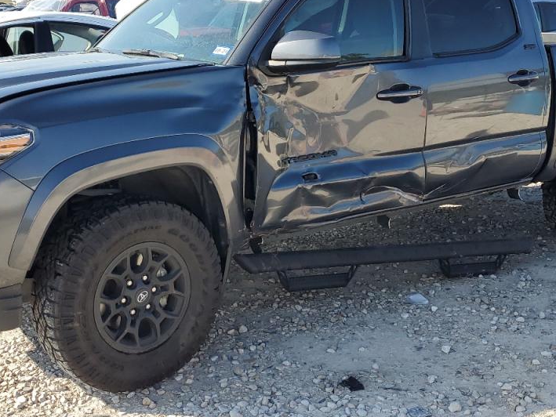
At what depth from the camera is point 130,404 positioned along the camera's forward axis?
11.0 feet

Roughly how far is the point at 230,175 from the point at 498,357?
1.65m

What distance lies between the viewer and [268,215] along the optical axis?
11.8ft

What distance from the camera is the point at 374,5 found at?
3984 mm

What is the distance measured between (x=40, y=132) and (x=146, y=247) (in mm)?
684

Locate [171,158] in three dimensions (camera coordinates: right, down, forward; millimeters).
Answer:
(-463, -216, 3191)

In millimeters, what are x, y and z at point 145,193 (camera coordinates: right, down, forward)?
(-614, -68, 3412)

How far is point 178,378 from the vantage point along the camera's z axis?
3.56 meters

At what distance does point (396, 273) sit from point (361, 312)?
653 millimetres

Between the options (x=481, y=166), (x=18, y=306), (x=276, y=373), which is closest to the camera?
(x=18, y=306)

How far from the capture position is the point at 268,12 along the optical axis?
358 cm

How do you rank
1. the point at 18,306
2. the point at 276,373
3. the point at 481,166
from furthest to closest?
the point at 481,166
the point at 276,373
the point at 18,306

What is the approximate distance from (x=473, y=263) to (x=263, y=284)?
1.33m

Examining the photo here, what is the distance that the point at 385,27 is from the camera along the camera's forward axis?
13.1 feet

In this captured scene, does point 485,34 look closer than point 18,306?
No

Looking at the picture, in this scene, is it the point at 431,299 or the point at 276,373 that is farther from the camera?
the point at 431,299

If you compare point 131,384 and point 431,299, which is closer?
point 131,384

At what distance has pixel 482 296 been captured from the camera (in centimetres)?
453

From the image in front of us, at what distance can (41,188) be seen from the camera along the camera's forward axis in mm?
2882

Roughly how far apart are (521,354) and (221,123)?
1928 millimetres

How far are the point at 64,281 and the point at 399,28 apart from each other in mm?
2238

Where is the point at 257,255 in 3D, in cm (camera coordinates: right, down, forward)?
(-11, 24, 393)

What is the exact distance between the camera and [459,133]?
422cm
